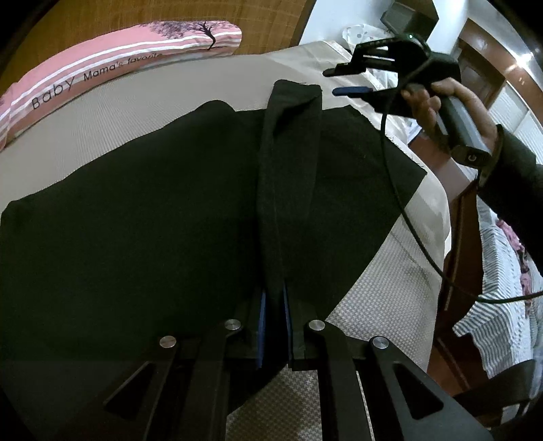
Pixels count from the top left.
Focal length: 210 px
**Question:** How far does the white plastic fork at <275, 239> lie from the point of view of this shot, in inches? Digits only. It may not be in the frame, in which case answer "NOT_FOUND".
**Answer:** NOT_FOUND

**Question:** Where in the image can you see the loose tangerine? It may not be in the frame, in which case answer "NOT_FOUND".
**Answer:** NOT_FOUND

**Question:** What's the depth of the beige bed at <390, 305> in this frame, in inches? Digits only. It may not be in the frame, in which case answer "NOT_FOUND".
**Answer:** 5.9

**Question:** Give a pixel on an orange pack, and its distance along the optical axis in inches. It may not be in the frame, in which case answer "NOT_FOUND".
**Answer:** NOT_FOUND

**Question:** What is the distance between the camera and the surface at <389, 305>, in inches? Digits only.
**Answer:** 5.8

